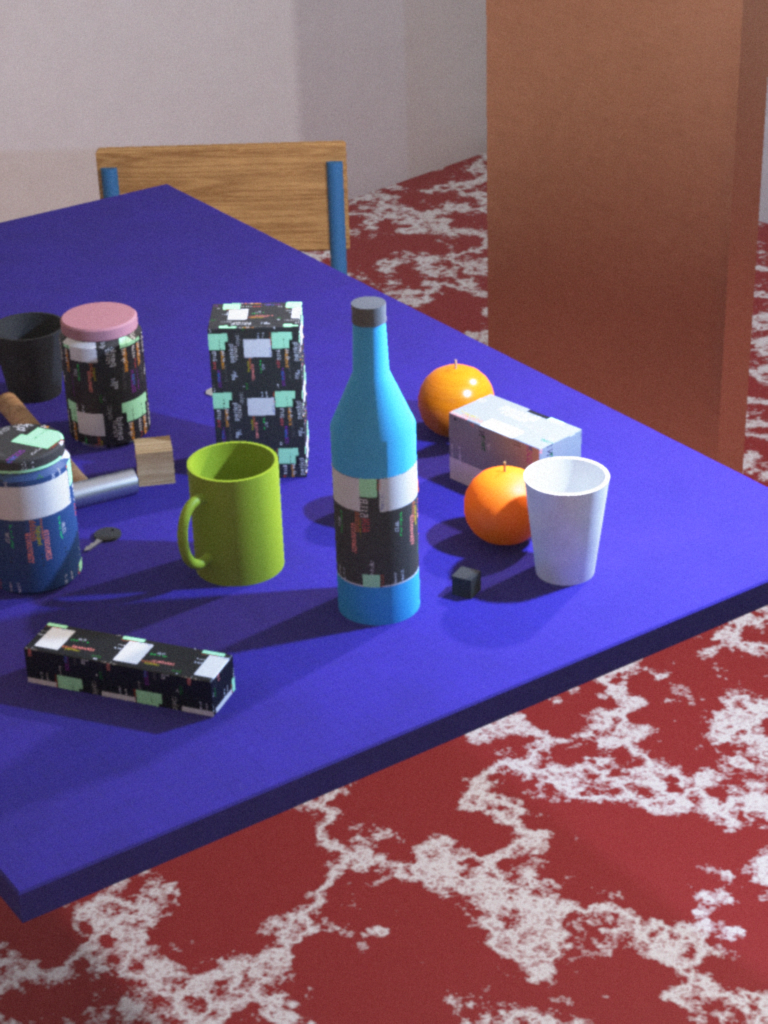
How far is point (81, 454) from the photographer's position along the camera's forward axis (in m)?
2.114

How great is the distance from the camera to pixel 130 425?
2.118 metres

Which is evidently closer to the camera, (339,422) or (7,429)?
(339,422)

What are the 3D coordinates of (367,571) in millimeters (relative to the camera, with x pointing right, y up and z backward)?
(-15, -54, -1753)

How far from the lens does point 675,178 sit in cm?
336.8

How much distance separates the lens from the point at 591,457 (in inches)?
81.53

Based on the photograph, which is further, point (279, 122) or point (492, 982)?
point (279, 122)

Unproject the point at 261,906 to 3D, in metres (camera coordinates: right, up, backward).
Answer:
(-0.178, -0.574, -2.824)

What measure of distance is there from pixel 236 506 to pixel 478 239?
358.0cm

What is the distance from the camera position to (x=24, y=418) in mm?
2141

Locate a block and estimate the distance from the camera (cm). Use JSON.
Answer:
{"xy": [154, 461], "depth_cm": 203.0}

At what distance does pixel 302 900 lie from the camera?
111.55 inches

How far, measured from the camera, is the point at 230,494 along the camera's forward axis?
1803 millimetres

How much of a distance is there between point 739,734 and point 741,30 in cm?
114.1

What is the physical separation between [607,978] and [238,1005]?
1.661ft

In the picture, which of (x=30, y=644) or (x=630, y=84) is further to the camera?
(x=630, y=84)

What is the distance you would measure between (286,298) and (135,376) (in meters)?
0.446

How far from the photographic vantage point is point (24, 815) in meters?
1.537
